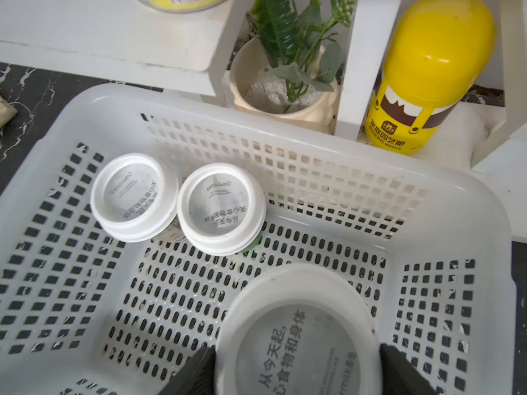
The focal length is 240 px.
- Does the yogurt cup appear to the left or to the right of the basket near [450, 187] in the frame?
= left
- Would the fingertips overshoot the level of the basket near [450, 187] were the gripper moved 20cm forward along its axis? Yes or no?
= yes
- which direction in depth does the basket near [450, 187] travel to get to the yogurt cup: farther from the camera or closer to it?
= closer
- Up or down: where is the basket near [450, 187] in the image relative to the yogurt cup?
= up
